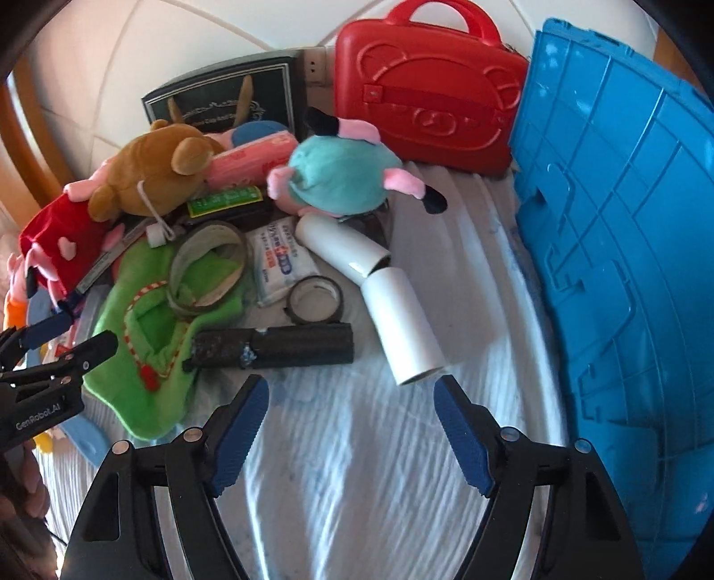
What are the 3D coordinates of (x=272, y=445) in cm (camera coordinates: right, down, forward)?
(-6.5, 11.6, 20.0)

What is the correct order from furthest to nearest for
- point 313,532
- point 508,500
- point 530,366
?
point 530,366
point 313,532
point 508,500

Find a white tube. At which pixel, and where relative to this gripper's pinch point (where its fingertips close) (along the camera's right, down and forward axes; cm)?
[400,330], offset (3.9, -1.5, 9.1)

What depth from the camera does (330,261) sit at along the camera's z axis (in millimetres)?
269

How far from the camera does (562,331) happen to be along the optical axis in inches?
8.55

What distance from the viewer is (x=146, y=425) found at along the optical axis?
0.580ft

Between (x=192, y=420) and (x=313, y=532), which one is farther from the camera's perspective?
(x=192, y=420)

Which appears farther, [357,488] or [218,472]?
[357,488]

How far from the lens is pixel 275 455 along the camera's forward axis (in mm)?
195

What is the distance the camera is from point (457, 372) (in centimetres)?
22.9

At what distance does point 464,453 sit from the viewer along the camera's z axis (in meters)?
0.08

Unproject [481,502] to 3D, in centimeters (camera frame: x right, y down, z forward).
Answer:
(11.1, 17.0, 17.1)

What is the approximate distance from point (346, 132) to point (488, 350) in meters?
0.23

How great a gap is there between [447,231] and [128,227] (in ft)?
1.23

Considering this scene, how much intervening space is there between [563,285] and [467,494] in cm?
19.1

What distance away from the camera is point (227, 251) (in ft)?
0.92

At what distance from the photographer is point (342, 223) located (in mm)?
268

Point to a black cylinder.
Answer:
(272, 345)

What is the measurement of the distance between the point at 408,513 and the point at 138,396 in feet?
0.83
